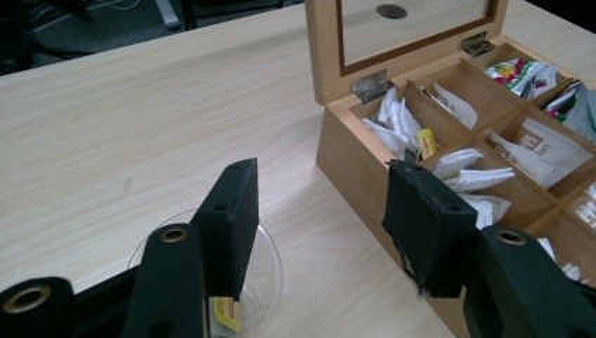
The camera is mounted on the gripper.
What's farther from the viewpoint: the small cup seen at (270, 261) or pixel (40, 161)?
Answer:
pixel (40, 161)
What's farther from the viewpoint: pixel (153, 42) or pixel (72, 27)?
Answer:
pixel (72, 27)
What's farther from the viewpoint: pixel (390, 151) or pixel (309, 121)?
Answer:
pixel (309, 121)
